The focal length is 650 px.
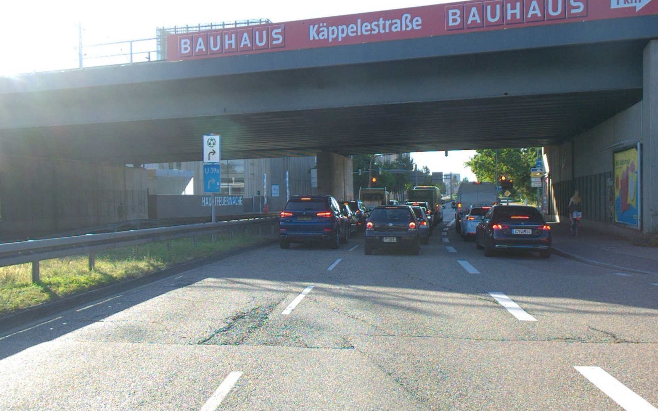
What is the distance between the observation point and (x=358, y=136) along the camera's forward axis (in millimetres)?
38052

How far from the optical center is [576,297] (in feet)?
34.2

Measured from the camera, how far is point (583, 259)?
17772mm

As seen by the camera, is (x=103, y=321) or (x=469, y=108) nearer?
(x=103, y=321)

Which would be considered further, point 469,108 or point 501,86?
point 469,108

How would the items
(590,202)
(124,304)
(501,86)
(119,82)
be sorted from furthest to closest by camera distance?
(590,202), (119,82), (501,86), (124,304)

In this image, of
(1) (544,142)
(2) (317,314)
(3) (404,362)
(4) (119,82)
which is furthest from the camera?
(1) (544,142)

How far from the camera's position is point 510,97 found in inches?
943

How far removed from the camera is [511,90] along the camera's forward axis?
76.3ft

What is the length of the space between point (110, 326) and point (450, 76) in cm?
1854

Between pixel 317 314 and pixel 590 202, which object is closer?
pixel 317 314

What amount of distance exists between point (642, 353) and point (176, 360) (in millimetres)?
4699

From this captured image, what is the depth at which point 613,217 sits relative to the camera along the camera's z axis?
2513 cm

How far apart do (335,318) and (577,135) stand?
92.0ft

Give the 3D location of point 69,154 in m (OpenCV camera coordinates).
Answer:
(-18.80, -3.50, 47.74)

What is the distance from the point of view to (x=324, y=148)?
150ft

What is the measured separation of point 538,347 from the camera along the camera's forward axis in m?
6.91

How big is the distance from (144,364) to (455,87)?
19697mm

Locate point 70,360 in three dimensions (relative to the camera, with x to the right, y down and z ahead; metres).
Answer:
(-2.46, 1.40, 6.24)

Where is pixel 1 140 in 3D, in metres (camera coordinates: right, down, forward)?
(-17.97, -3.40, 36.17)

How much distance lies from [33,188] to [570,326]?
42.3 m

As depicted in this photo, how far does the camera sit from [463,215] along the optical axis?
28.1 m

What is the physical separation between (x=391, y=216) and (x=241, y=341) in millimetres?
12122
